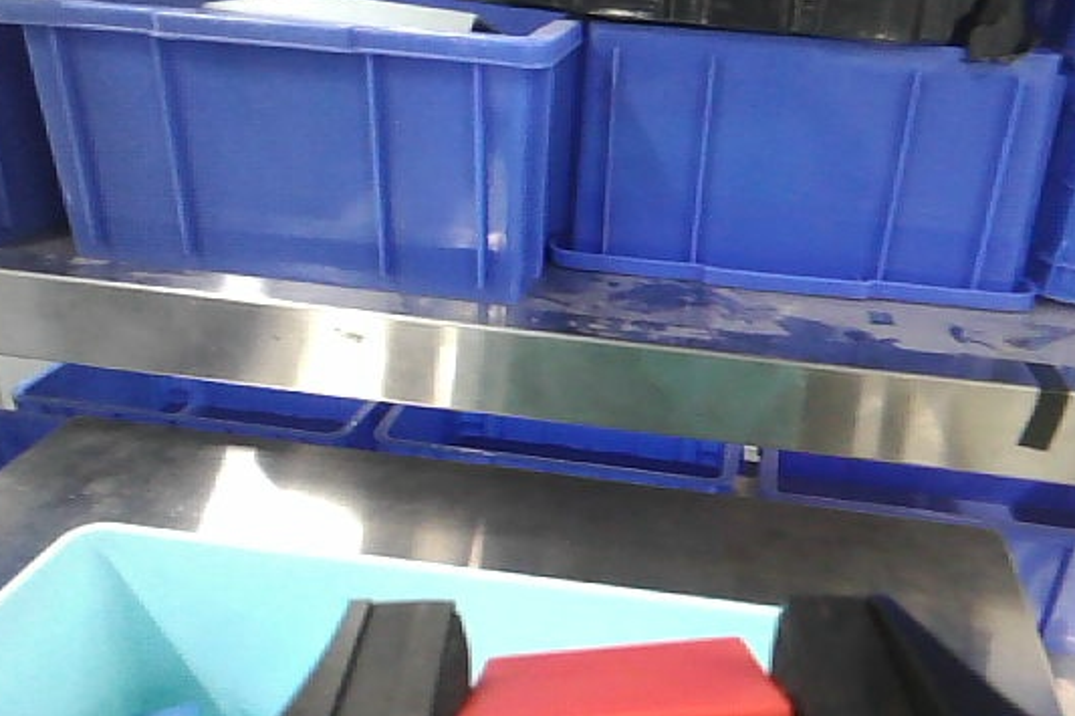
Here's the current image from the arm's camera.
Roughly how long would you say the blue crate seen at 819,166 is?
A. 169 mm
B. 89 mm
C. 320 mm
C

The blue crate seen at 819,166 width?
A. 110 mm
B. 170 mm
B

How far away from the viewer does the blue crate seen at 819,166 sit?
A. 3362 mm
B. 7339 mm
C. 1540 mm
D. 706 mm
D

